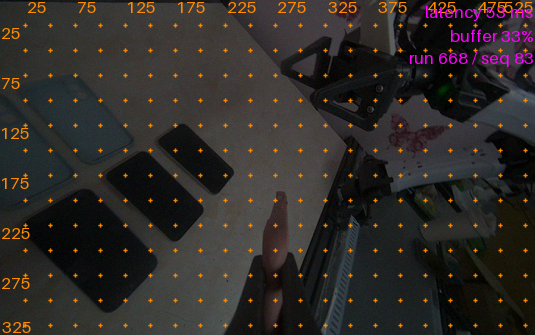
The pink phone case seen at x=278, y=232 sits nine centimetres from the camera.
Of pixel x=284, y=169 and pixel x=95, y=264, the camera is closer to pixel x=95, y=264.
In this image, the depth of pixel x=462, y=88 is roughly twenty-four centimetres.
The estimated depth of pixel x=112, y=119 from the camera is thirty-three centimetres.
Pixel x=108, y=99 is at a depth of thirty-four centimetres.
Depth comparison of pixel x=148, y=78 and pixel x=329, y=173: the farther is pixel x=329, y=173.
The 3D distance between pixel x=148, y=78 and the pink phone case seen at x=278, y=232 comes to forty-five centimetres.
